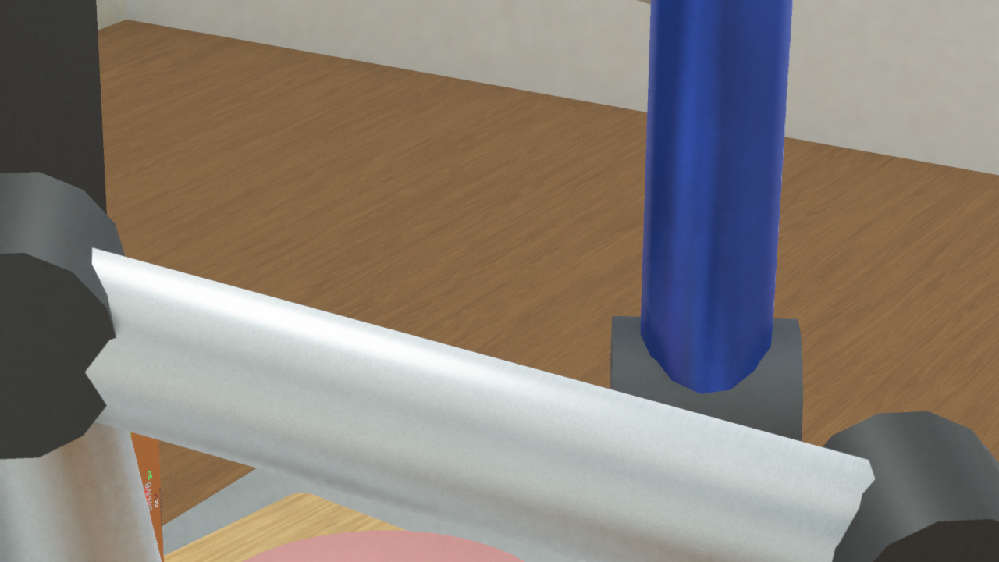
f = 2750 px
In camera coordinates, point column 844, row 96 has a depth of 15.0 feet.
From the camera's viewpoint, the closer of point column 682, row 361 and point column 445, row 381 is point column 445, row 381.
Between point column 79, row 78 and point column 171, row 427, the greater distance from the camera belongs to point column 79, row 78.
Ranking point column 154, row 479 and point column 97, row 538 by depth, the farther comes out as point column 154, row 479.
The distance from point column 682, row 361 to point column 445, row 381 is 2.0 feet.
